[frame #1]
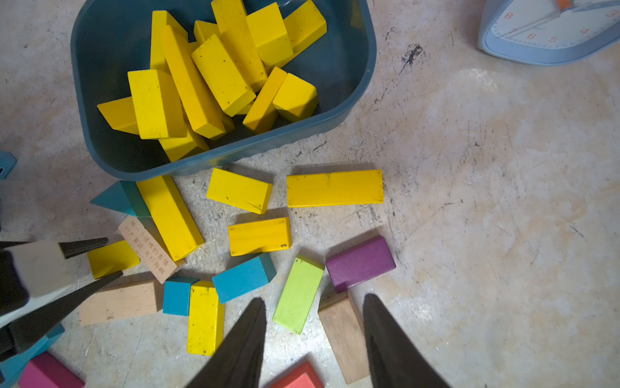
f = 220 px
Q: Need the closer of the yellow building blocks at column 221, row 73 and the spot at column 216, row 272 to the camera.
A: the yellow building blocks at column 221, row 73
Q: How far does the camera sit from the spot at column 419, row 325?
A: about 0.204 m
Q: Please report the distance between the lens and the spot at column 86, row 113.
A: about 0.181 m
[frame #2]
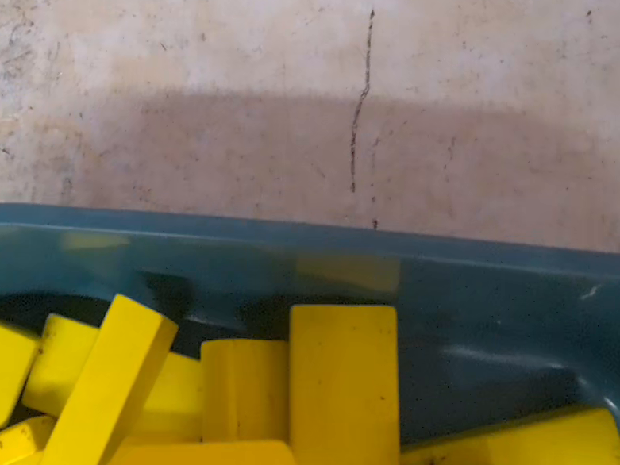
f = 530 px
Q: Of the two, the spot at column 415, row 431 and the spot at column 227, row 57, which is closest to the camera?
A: the spot at column 415, row 431
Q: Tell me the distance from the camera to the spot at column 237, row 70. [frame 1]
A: about 0.186 m
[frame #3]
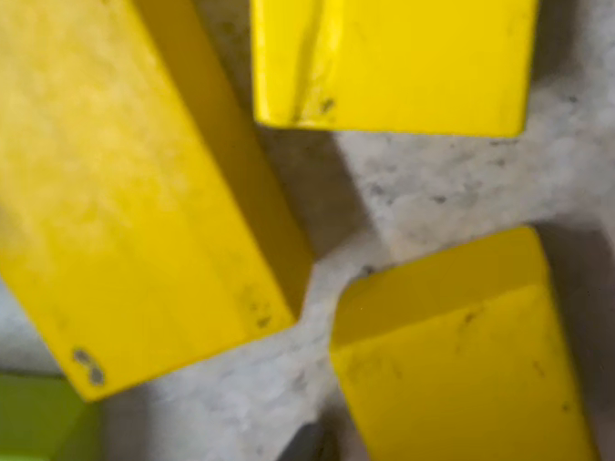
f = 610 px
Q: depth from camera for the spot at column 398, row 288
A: about 0.086 m
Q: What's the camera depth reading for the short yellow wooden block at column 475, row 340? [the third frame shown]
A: about 0.077 m
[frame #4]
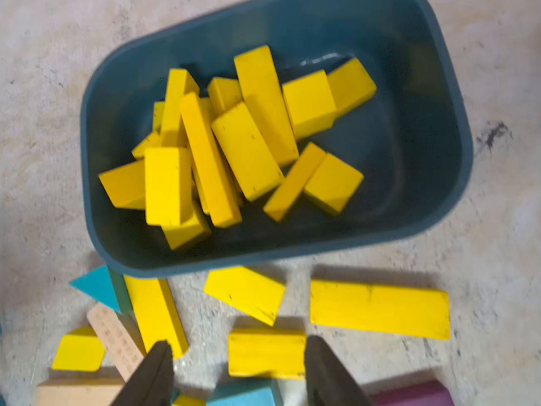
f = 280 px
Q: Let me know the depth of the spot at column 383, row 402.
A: about 0.204 m
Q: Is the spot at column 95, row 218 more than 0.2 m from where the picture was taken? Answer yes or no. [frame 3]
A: no
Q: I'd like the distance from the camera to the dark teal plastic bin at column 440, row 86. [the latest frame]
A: about 0.182 m
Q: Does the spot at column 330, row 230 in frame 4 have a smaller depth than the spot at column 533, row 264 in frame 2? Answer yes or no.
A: no
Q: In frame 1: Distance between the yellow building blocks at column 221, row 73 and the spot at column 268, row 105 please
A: about 0.046 m
